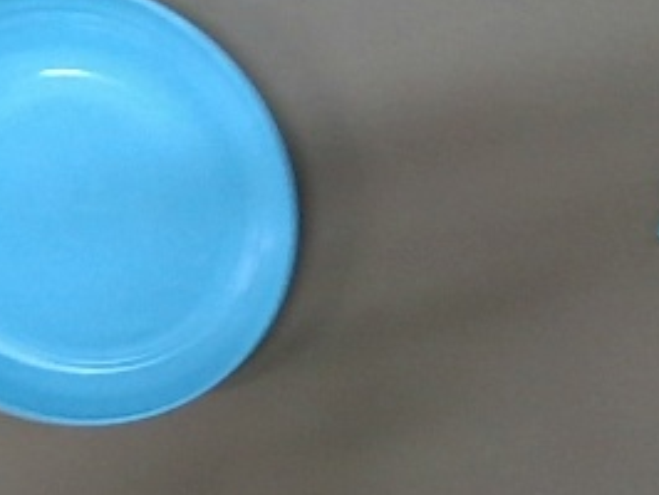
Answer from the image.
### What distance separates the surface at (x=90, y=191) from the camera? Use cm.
43.9

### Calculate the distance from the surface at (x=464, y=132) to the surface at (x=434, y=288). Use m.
0.074

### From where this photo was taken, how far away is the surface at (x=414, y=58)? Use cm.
42.8

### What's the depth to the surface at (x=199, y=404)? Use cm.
47.2

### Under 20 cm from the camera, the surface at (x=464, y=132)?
Nope.

